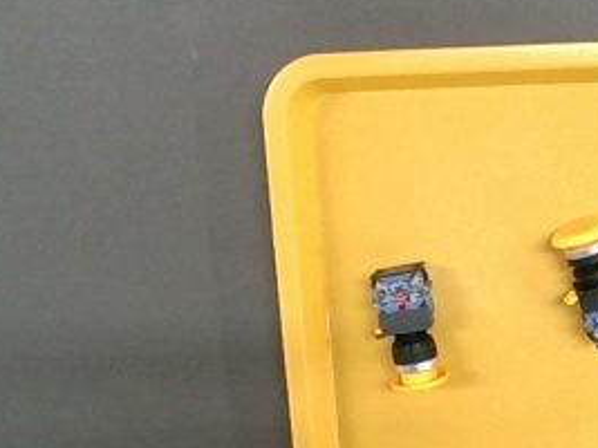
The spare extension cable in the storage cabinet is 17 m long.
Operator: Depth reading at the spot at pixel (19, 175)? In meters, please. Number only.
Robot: 0.614
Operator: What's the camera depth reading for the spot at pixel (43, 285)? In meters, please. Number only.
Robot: 0.624
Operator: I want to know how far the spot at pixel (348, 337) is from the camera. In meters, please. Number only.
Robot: 0.580
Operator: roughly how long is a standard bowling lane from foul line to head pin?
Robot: About 18.3 m (60 ft)
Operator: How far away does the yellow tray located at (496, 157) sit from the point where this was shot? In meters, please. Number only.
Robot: 0.540
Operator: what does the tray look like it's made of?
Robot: Plastic, by the look of it
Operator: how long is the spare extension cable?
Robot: The spare extension cable is 17 m long.
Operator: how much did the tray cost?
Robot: Can't tell from a photo
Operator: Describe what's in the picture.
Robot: A yellow tray on a dark grey surface holds two push-button style parts with yellow caps and black bodies, one of them cut off at the right edge.
